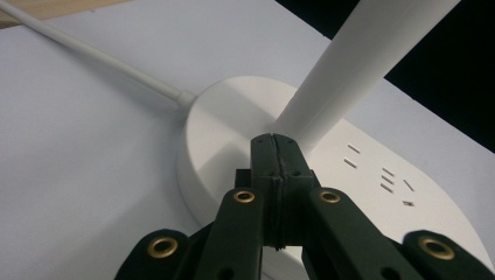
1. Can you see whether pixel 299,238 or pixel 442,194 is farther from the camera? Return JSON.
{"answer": "pixel 442,194"}
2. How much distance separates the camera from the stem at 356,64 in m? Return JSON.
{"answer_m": 0.082}
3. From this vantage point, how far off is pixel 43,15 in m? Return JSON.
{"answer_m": 0.175}
